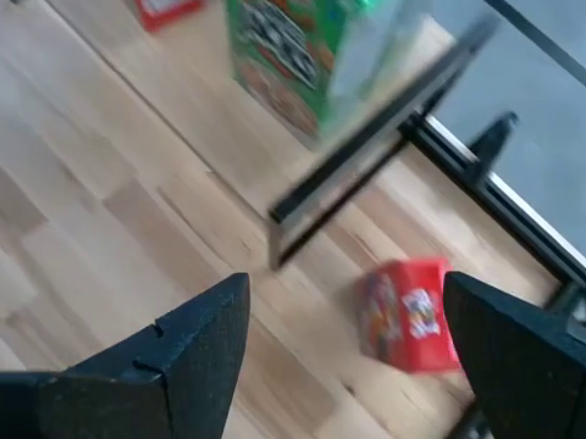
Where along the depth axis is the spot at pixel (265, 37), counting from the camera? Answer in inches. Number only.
7.4
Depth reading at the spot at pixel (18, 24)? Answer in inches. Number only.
16.8
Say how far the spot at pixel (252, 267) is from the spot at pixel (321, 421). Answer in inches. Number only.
5.9
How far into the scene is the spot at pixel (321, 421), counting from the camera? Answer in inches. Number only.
13.6
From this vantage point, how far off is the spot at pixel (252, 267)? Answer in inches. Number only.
14.8
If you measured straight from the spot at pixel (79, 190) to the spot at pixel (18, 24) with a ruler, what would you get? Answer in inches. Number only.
8.0
